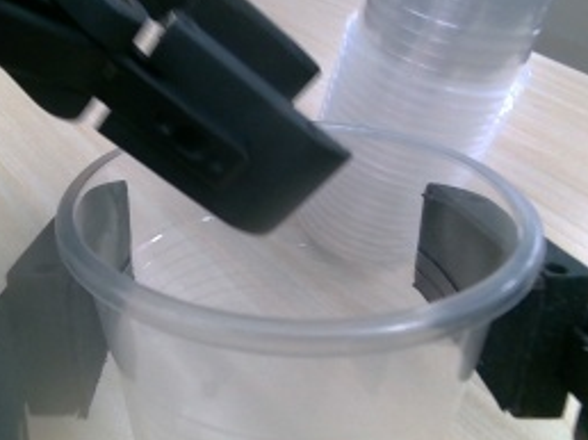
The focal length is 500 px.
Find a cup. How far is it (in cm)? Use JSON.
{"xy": [290, 356], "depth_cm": 5.6}
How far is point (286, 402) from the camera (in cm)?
6.1
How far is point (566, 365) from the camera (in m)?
0.072
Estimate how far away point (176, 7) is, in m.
0.130
